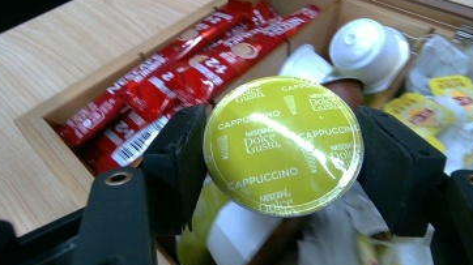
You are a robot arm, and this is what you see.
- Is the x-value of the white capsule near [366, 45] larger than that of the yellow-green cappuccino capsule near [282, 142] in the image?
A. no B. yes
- B
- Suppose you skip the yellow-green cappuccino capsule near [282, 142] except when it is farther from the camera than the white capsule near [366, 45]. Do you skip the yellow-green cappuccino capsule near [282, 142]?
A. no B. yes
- B
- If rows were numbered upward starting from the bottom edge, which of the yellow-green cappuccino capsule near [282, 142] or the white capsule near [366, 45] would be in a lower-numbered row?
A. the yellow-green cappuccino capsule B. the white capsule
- A
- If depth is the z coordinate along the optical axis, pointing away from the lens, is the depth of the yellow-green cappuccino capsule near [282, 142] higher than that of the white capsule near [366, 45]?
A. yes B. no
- B
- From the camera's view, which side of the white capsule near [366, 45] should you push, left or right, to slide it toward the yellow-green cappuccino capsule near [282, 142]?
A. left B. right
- B
